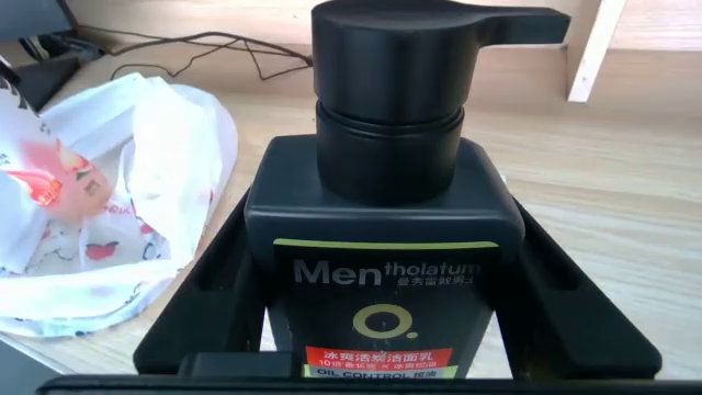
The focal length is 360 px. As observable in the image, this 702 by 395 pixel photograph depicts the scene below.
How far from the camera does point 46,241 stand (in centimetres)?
38.0

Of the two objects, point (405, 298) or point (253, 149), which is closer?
point (405, 298)

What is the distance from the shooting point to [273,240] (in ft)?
0.279

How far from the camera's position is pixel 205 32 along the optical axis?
2.022 feet

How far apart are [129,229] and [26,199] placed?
133mm

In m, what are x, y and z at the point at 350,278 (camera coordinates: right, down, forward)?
(0.000, 0.020, 0.089)

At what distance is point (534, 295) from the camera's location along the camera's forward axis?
80 mm

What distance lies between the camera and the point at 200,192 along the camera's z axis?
34.2cm

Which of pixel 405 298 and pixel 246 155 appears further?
pixel 246 155

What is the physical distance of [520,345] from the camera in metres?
0.086

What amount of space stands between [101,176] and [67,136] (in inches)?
2.29

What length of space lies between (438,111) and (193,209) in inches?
12.17

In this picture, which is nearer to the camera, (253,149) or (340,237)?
(340,237)

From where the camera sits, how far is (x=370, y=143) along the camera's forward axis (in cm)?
7.6

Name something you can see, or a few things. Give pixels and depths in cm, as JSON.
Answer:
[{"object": "bag", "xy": [154, 143], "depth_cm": 36.7}]

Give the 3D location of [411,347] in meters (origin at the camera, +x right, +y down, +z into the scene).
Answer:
(0.018, 0.043, 0.103)

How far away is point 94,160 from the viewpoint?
1.402 feet

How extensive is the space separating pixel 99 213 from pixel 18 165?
84 mm
